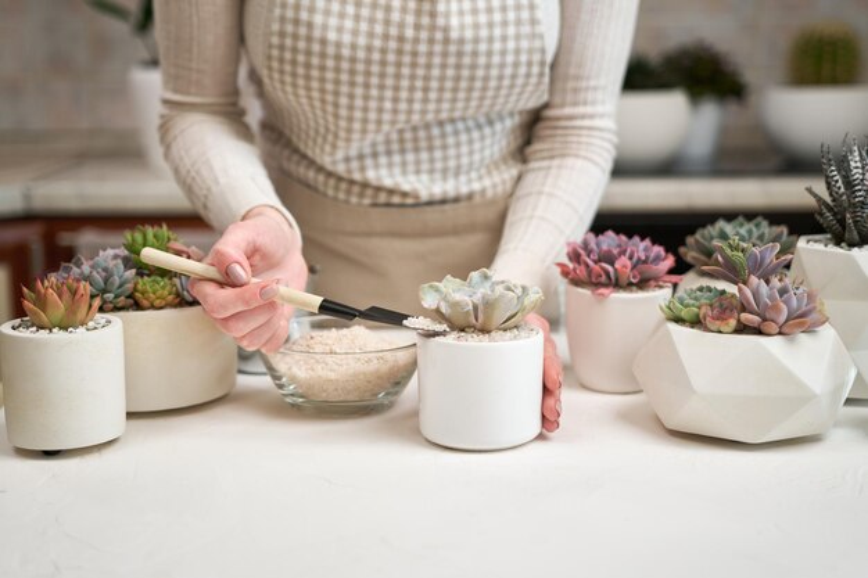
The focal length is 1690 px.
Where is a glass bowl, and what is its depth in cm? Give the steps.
Pixel: (341, 366)
Endpoints: (265, 368), (415, 363)
Span in pixels = sqrt((415 - 265)**2 + (368 - 363)**2) = 150 px
Physical span ~ 11.6 cm
Distance = focal length * physical span / span in pixels = 1690 * 11.6 / 150 = 130.7 cm
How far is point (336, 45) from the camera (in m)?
1.559
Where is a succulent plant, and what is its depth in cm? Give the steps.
Pixel: (480, 301)
Endpoints: (420, 300), (538, 304)
Span in pixels = sqrt((538 - 420)**2 + (304 - 300)**2) = 118 px
Physical span ~ 8.6 cm
Distance = focal length * physical span / span in pixels = 1690 * 8.6 / 118 = 123.2 cm
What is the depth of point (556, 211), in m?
1.560
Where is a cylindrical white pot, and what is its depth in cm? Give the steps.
Pixel: (480, 392)
Endpoints: (419, 394), (541, 391)
Span in pixels = sqrt((541 - 419)**2 + (394 - 391)**2) = 122 px
Physical span ~ 8.9 cm
Distance = focal length * physical span / span in pixels = 1690 * 8.9 / 122 = 123.3 cm
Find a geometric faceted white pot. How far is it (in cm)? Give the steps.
Pixel: (745, 381)
Endpoints: (637, 376), (850, 384)
Span in pixels = sqrt((850 - 637)**2 + (384 - 376)**2) = 213 px
Physical span ~ 15.5 cm
Distance = focal length * physical span / span in pixels = 1690 * 15.5 / 213 = 123.0 cm
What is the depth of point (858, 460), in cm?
122.1
